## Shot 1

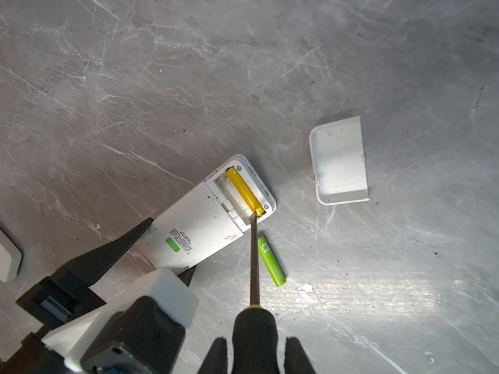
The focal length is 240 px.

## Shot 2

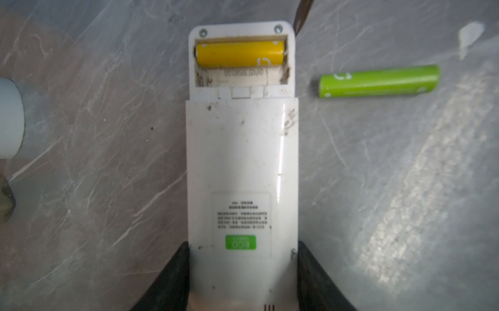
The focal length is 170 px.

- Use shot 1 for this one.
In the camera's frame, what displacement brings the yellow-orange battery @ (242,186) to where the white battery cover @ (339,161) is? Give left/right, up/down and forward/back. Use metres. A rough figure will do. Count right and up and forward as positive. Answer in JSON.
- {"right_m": 0.07, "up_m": 0.02, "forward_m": -0.01}
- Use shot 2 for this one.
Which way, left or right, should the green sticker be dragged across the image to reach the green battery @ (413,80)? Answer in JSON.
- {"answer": "right"}
